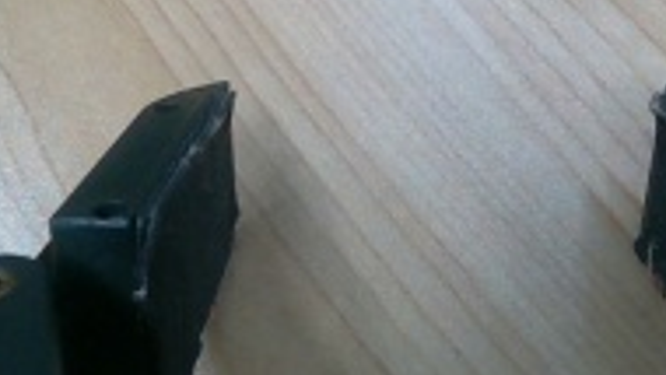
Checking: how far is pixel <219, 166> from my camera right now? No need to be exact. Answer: 9 centimetres
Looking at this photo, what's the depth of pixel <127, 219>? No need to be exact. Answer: 7 centimetres
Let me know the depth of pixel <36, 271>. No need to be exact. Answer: 7 centimetres
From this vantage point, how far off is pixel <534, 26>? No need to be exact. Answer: 12 centimetres
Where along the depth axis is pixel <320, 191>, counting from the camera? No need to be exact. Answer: 11 centimetres
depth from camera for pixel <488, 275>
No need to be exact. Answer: 10 centimetres
